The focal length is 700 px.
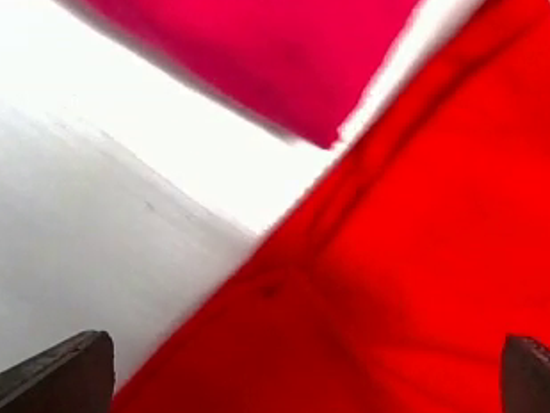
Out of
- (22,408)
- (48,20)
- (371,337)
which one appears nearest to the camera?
(22,408)

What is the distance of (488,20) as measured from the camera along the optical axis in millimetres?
227

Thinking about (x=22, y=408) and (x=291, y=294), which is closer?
(x=22, y=408)

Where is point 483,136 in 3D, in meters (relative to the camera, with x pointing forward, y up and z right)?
(0.229, 0.023, 0.069)

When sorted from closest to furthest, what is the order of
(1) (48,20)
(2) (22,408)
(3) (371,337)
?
(2) (22,408) → (1) (48,20) → (3) (371,337)

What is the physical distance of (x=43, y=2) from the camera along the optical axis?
0.204m

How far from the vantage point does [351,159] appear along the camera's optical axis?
222mm

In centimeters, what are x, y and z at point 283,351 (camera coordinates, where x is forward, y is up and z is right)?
(22.2, -4.7, 0.3)

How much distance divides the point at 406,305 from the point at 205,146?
0.271 feet

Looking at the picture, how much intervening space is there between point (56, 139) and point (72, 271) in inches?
1.50

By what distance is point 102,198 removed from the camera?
0.210 metres

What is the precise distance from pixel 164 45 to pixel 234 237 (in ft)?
0.204

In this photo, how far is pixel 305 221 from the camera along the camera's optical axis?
221mm

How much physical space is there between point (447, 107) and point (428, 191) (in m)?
0.028

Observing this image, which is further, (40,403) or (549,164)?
(549,164)

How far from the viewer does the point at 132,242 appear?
0.696 ft

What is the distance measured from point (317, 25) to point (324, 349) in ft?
0.332

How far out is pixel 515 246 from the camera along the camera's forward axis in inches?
9.21

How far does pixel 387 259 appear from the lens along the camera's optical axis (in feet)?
0.740

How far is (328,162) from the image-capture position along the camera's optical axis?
0.726ft

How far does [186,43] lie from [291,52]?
26 millimetres

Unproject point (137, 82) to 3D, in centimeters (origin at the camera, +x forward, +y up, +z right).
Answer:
(21.0, 3.5, -3.9)

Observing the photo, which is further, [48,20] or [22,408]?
[48,20]
